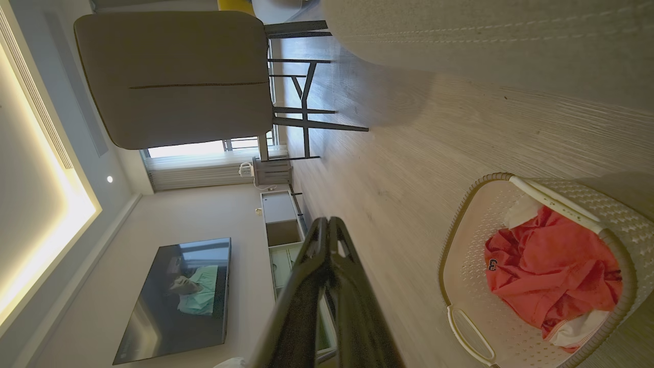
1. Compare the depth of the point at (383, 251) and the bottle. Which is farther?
Not found
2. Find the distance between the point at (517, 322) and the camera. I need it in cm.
42.9 cm
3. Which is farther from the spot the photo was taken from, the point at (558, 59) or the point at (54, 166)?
The point at (54, 166)
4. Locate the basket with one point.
(459, 271)
